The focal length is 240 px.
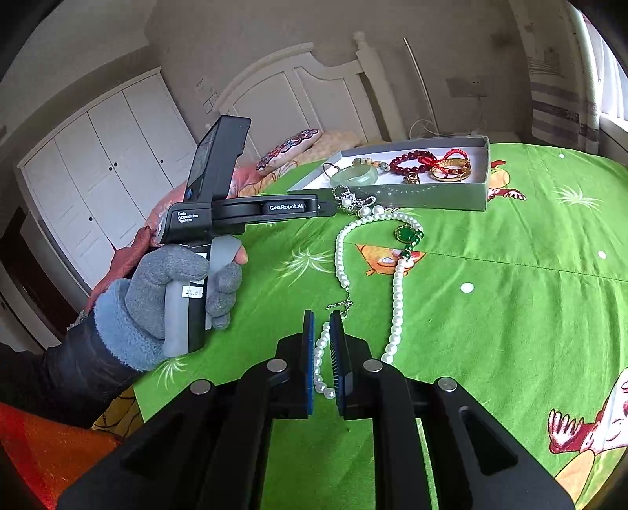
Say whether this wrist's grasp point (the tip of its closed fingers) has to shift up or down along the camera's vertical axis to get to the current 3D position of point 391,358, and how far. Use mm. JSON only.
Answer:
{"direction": "down", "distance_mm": 26}

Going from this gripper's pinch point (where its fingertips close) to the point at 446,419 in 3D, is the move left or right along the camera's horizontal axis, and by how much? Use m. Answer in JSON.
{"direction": "right", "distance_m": 0.036}

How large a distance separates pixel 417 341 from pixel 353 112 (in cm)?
117.0

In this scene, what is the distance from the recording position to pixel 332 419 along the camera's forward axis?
124 mm

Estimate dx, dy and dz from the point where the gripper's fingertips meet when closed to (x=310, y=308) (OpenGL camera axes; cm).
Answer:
(-0.6, -0.5, -7.7)

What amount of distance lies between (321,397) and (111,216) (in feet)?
7.75

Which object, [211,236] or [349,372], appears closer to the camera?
[349,372]

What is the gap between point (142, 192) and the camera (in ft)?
5.71

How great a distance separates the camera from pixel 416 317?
0.15 metres

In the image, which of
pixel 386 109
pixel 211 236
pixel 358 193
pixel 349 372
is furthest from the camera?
pixel 386 109

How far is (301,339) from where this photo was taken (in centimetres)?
10.0

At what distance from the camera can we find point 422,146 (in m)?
0.34

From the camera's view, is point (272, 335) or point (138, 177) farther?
point (138, 177)

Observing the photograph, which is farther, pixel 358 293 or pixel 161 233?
pixel 358 293

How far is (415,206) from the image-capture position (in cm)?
25.2

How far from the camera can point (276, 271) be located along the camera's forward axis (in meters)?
0.27

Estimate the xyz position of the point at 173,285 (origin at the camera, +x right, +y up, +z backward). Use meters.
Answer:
(-0.117, -0.021, -0.174)

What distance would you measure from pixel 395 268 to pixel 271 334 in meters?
0.12

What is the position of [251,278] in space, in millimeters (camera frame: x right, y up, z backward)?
(-78, -22, -283)

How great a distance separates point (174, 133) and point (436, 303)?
255.3 cm

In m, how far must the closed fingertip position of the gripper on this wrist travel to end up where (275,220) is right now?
0.10

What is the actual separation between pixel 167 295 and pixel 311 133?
1085mm

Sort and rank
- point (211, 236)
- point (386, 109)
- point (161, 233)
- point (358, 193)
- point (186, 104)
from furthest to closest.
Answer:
1. point (186, 104)
2. point (386, 109)
3. point (358, 193)
4. point (211, 236)
5. point (161, 233)

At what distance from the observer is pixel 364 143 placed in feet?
3.61

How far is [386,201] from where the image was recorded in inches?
10.64

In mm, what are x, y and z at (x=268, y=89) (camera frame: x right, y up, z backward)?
(-283, 1003, -1148)
